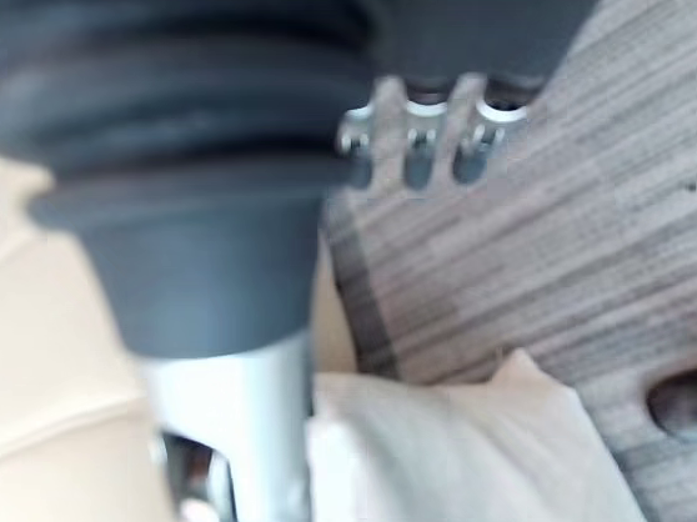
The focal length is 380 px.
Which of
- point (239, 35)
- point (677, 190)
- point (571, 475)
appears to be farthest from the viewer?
point (677, 190)

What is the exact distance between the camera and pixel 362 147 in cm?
14.5

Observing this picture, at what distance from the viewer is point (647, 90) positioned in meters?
0.482

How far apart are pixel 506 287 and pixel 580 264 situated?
90 millimetres

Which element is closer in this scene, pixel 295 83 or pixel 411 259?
pixel 295 83

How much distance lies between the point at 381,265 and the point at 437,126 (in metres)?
0.485

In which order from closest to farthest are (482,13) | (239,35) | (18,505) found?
(239,35) → (482,13) → (18,505)

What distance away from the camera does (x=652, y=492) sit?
14.26 inches

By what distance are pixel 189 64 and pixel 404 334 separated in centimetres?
54.0

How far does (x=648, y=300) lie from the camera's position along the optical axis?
41.3 cm

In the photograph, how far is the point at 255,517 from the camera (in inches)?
2.19

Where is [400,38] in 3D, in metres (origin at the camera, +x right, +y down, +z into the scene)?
(0.010, -0.042, 0.072)

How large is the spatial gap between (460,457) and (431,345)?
0.291 meters

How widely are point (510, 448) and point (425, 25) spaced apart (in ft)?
0.966

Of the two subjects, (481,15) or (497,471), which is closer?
(481,15)

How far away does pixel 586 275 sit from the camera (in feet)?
1.486

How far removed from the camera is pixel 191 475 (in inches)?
2.04

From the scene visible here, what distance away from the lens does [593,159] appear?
49.1 centimetres

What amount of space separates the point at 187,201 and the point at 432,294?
531 mm

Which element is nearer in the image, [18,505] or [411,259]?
[18,505]

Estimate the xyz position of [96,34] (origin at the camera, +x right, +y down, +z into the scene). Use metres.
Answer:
(-0.026, -0.023, 0.040)

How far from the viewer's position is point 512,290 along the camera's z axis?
49.3 centimetres

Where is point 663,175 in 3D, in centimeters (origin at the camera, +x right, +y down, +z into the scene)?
(37.4, -10.2, 44.1)
